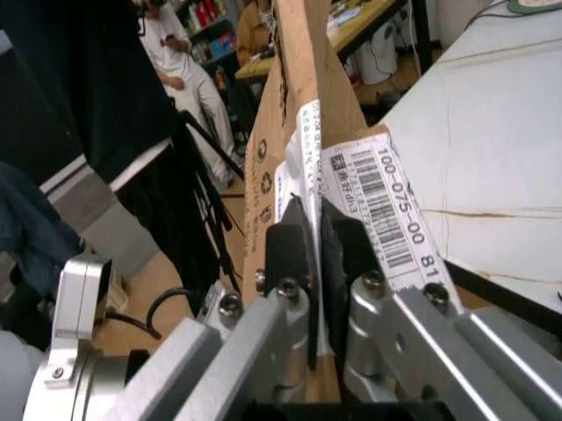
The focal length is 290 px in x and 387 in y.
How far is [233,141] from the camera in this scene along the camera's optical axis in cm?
284.3

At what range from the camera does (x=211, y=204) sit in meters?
1.102

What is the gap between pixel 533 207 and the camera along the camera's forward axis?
32.0 cm

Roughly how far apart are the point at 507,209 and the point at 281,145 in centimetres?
32.4

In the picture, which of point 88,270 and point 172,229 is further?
point 172,229

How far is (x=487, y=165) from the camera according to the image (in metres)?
0.391

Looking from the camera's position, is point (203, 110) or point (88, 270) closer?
point (88, 270)

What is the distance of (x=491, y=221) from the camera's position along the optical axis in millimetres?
333

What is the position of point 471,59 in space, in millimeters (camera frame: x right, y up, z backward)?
(405, 241, -593)

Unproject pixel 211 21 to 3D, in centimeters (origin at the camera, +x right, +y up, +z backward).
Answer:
(-67.8, 141.6, -279.9)

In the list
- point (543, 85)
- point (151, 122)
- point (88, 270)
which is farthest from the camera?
point (151, 122)

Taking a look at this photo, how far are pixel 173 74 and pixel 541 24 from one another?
8.058 feet

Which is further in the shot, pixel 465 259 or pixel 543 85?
pixel 543 85

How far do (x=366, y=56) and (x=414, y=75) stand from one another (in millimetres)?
473

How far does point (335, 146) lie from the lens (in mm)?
161

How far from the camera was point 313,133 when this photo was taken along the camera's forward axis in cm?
12.7

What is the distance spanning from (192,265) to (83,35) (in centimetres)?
61.4

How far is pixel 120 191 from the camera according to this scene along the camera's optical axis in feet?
3.039

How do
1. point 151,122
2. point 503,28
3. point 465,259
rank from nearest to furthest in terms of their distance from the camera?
1. point 465,259
2. point 503,28
3. point 151,122

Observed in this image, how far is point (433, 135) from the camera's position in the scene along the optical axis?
489mm

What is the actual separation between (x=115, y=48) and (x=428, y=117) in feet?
2.726

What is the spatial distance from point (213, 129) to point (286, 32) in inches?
108.84

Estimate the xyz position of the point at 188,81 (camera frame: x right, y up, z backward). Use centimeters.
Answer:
(-81.0, 87.2, -251.5)
